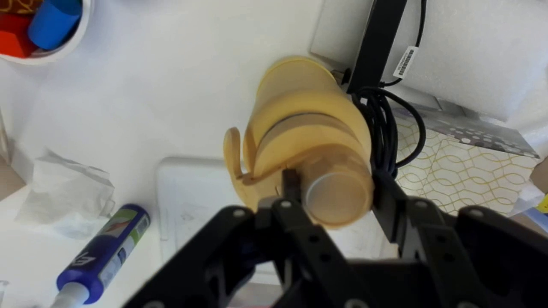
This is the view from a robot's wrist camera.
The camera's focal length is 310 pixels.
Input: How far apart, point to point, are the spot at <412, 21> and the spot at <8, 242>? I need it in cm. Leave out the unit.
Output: 64.0
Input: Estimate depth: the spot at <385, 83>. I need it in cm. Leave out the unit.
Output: 35.7
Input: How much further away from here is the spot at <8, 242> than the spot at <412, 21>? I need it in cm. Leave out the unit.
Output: 15.0
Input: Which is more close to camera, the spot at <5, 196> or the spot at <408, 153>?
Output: spot at <408, 153>
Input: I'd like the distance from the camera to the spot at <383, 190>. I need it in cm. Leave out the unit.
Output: 14.8
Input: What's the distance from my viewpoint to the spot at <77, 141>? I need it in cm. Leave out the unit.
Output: 41.5
